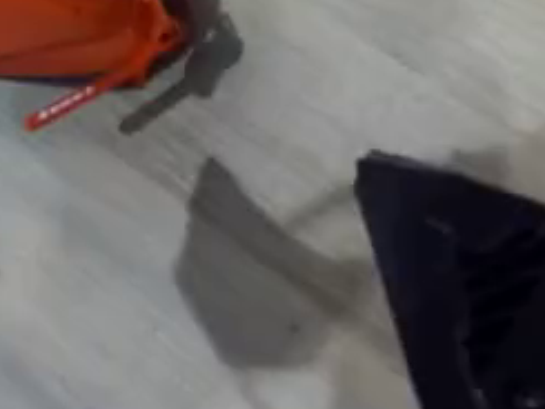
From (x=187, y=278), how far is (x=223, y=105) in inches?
2.74

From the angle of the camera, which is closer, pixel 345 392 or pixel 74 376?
pixel 345 392

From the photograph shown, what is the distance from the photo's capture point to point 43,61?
287 mm

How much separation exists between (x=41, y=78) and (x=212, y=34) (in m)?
0.07

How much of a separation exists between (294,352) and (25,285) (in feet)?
0.39

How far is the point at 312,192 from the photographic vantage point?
0.31 meters

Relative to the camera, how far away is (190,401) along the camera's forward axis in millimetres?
327

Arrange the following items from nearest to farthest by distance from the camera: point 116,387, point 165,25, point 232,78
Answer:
point 165,25
point 232,78
point 116,387

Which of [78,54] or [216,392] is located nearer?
[78,54]

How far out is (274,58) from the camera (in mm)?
307

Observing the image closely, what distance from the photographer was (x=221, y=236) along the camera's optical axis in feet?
1.04

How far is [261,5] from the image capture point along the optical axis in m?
0.31

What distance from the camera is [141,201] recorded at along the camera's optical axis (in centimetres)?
32.6

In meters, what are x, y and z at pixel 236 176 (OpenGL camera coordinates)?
(-0.014, 0.011, -0.314)

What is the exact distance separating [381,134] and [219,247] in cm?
7.6

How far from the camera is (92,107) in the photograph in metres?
0.33

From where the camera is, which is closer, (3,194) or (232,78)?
(232,78)

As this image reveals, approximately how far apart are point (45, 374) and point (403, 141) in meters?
0.18

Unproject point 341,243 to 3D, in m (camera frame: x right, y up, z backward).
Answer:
(0.024, -0.014, -0.306)

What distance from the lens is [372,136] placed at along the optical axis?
0.30 meters

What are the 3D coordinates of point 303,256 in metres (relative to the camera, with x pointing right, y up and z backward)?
(0.011, -0.019, -0.310)

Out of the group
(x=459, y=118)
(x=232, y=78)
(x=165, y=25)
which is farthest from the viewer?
(x=232, y=78)

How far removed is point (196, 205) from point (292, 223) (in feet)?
0.13
